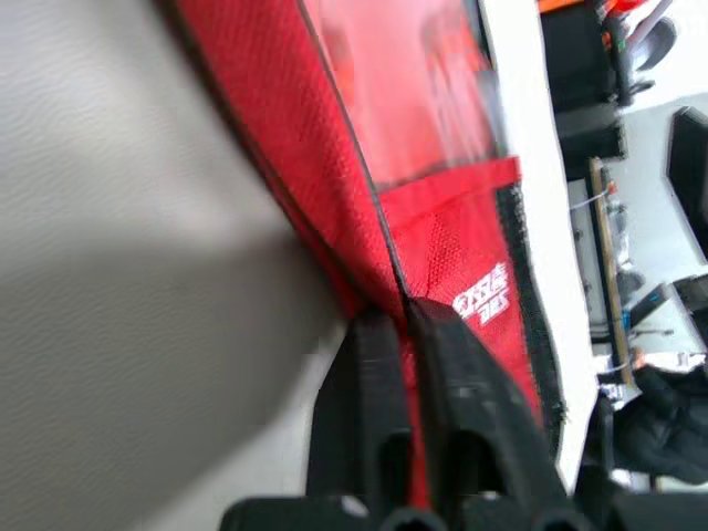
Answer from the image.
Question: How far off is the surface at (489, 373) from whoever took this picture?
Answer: 7.0 cm

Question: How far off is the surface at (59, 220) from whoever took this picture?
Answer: 6.4 cm

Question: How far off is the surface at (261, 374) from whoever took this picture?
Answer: 9.0 cm

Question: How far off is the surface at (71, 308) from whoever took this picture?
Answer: 6.6 cm

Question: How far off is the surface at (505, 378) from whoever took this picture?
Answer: 7.1 cm

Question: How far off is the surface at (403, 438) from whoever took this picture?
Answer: 6.2 cm

